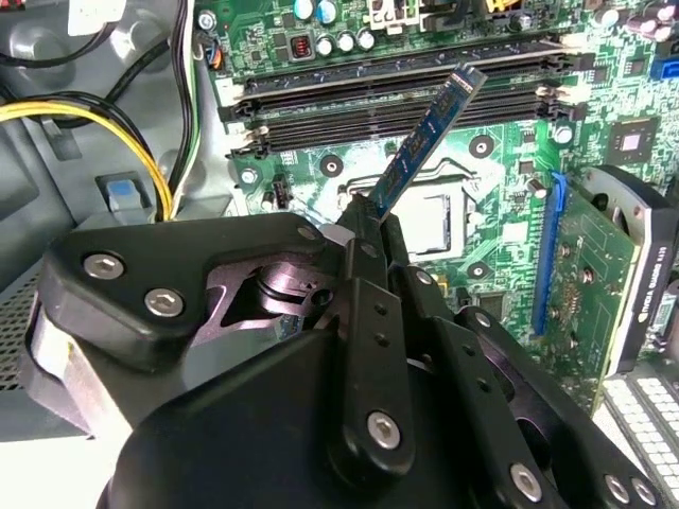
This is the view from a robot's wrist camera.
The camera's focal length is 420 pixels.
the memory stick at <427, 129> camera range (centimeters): 14.7
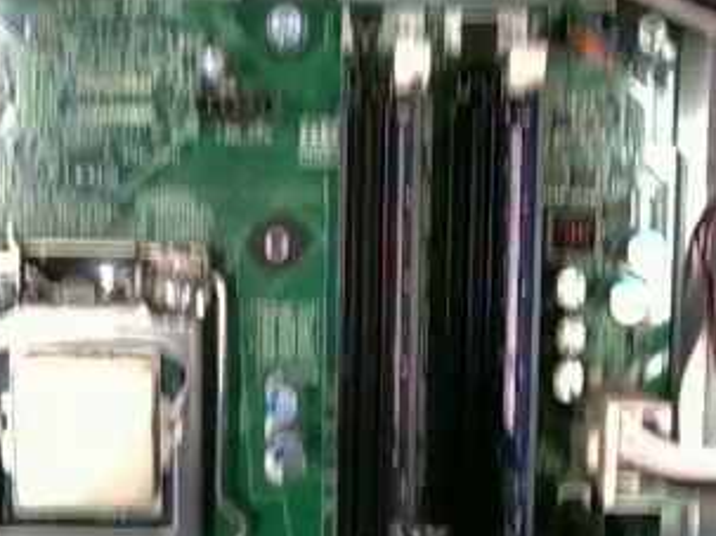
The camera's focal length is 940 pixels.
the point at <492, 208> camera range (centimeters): 18.0
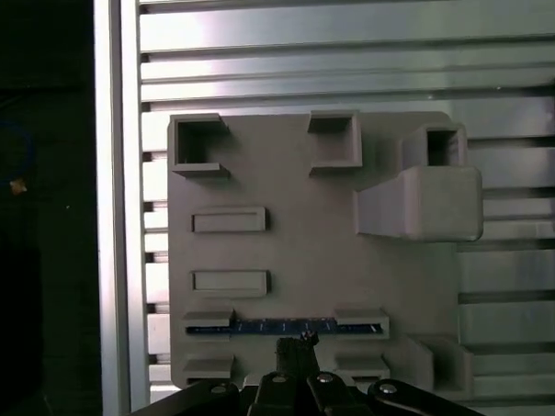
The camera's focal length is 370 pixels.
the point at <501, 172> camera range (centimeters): 28.2
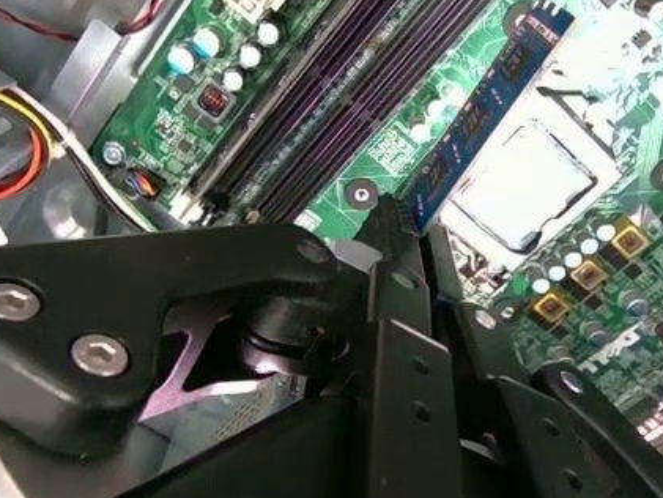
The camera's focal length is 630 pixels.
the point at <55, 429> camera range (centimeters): 7.1
